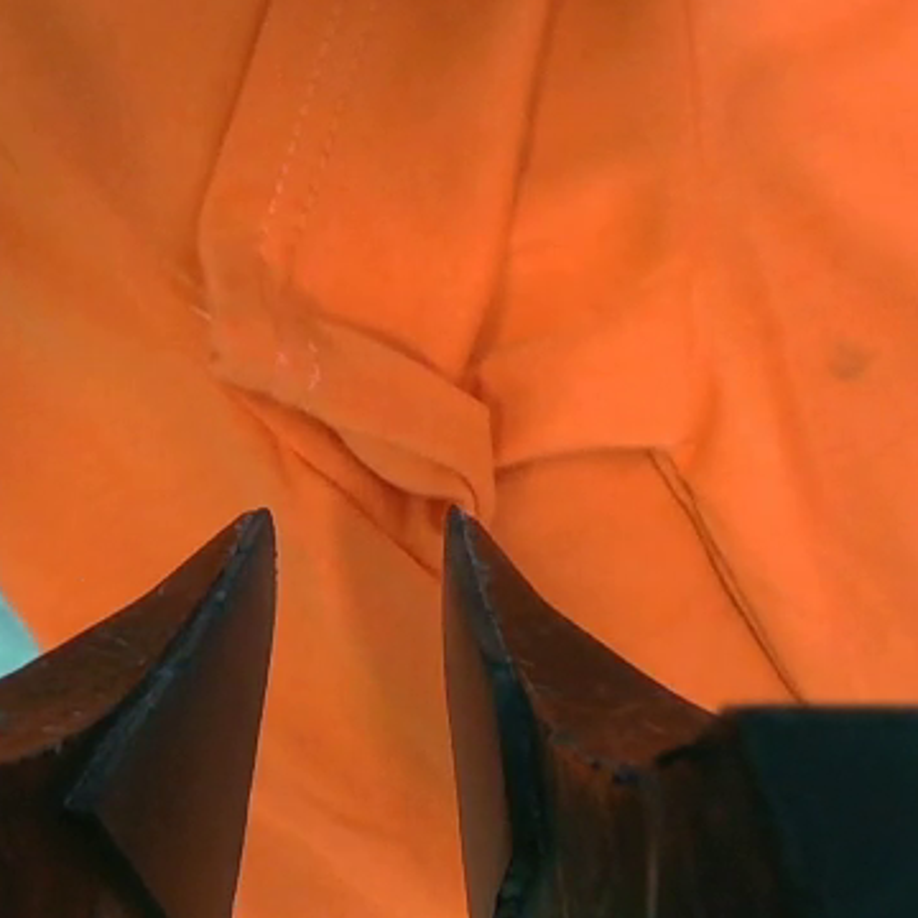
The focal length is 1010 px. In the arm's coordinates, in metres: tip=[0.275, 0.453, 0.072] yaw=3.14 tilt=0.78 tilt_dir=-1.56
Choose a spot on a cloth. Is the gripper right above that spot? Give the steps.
Cloth: pixel (577, 174)
Spot straight below the gripper: (367, 491)
Gap right in the image: about 0.039 m
Gap up in the image: about 0.059 m
Image right, in the arm's axes = (cos(yaw), sin(yaw)) = (cos(3.14), sin(3.14)) = (-1.000, 0.002)
Image up, in the arm's axes = (-sin(yaw), cos(yaw)) = (-0.002, -1.000)
Move = gap right * image right + gap up * image up = 0.039 * (-1.000, 0.002) + 0.059 * (-0.002, -1.000) = (-0.039, -0.059) m
Goal = tip + move = (0.275, 0.453) + (-0.039, -0.059) = (0.236, 0.394) m
Length of the move = sqrt((-0.039)^2 + (-0.059)^2) = 0.071 m
Lined up (within 0.02 m)? 0.071 >= 0.02, so no
